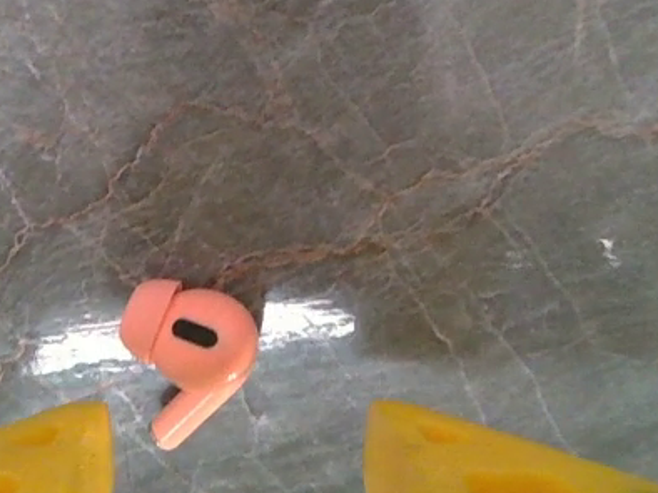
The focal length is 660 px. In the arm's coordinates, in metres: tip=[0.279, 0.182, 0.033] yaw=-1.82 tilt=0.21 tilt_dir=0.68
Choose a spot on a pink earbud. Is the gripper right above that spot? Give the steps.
Pink earbud: pixel (197, 333)
Spot straight below the gripper: (254, 365)
Error right in the image: about -0.007 m
Error up in the image: about 0.012 m
Image right, in the arm's axes = (cos(yaw), sin(yaw)) = (cos(-1.82), sin(-1.82)) = (-0.247, -0.969)
Image up, in the arm's axes = (-sin(yaw), cos(yaw)) = (0.969, -0.247)
Move = error right * image right + error up * image up = -0.007 * (-0.247, -0.969) + 0.012 * (0.969, -0.247) = (0.013, 0.004) m
Goal = tip + move = (0.279, 0.182) + (0.013, 0.004) = (0.292, 0.186) m
Length of the move = sqrt(0.013^2 + 0.004^2) = 0.014 m
Lined up (within 0.02 m)? 0.014 < 0.02, so yes
